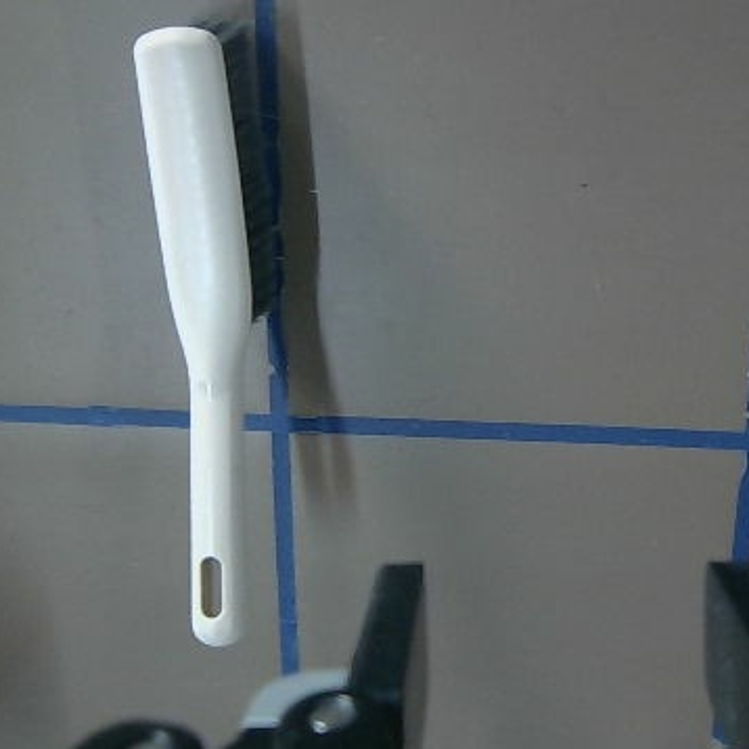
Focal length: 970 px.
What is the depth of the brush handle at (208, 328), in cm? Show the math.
Real span ≈ 26.9 cm
Endpoints: (178, 29), (240, 632)
Span in pixels = √((240 − 178)² + (632 − 29)²) = 606 px
Distance from the camera = focal length × real span ÷ span in pixels = 970 × 26.9 ÷ 606 = 43.1 cm
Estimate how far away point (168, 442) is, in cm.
51.2
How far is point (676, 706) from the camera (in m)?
0.536
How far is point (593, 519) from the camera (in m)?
0.509
